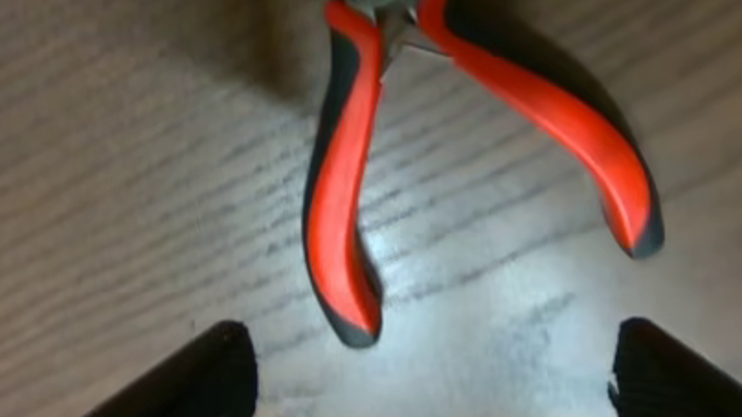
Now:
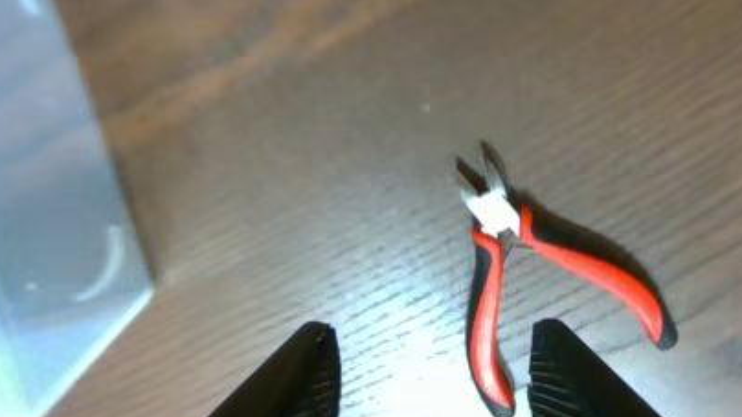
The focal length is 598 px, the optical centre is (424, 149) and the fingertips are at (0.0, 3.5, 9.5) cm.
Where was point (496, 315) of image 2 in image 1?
[360, 176]
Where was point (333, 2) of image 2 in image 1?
out of view
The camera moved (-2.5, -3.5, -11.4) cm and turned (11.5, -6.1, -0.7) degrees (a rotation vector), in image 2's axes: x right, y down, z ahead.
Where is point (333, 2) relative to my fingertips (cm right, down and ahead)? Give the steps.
Same point in image 1: out of view, so can't triangulate
Estimated depth ≈ 22.6 cm
Right of the camera = (x - centre x) × depth / focal length = (333 - 424) × 22.6 / 598 = -3.4 cm
Down from the camera = (y - centre y) × depth / focal length = (2 - 149) × 22.6 / 598 = -5.6 cm
From the fingertips = (right, down, depth) - fingertips = (-3.4, -5.6, 22.6) - (0.0, 3.5, 9.5) = (-3.4, -9.1, 13.1) cm
If I closed now, would that point be between the fingertips? no
